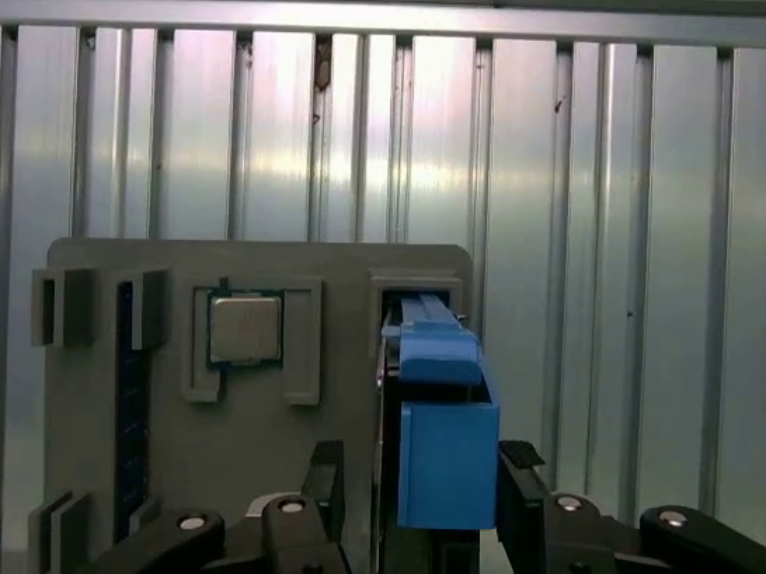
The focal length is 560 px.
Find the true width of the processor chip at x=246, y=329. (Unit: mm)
33 mm.
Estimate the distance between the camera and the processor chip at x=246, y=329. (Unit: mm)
260 mm.
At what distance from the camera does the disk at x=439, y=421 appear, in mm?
117 mm.
